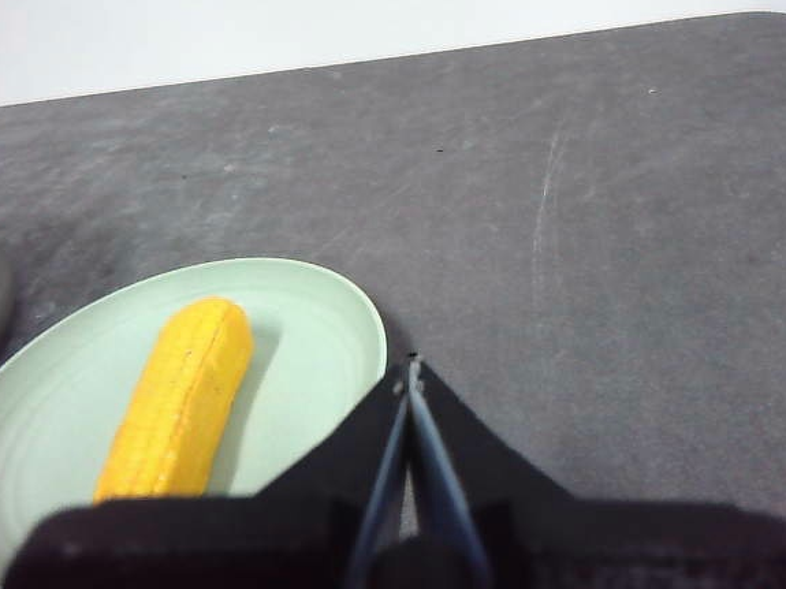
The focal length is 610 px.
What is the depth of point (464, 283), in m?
0.358
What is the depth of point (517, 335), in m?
0.315
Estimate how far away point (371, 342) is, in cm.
29.9
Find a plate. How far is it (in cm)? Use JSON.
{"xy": [41, 421], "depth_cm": 30.5}
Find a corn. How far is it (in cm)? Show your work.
Location: (170, 432)
Edge pixels: (134, 391), (224, 424)
Apparent size = sqrt((224 - 134)^2 + (424 - 391)^2) = 96 px
Real size ≈ 4.0 cm
Depth = focal length * real size / apparent size = 610 * 4.0 / 96 = 25.4 cm
